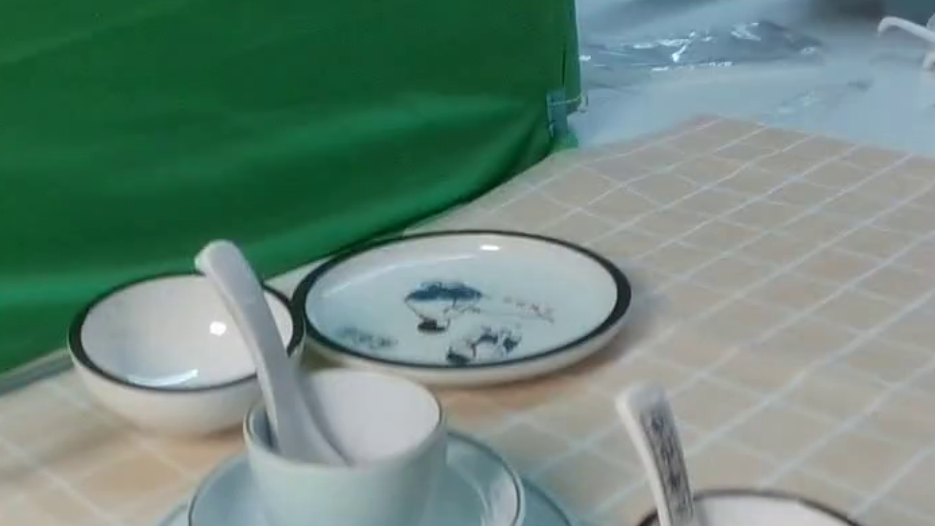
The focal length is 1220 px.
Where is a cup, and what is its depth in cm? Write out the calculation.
Location: (346, 510)
Endpoints: (254, 484), (439, 484)
Span in the image = 439 - 254 = 185 px
True span ≈ 6.6 cm
Distance from the camera = focal length × true span / span in the image = 1220 × 6.6 / 185 = 43.5 cm
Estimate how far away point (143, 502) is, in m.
0.55
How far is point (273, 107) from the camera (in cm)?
74.0
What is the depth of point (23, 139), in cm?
64.6
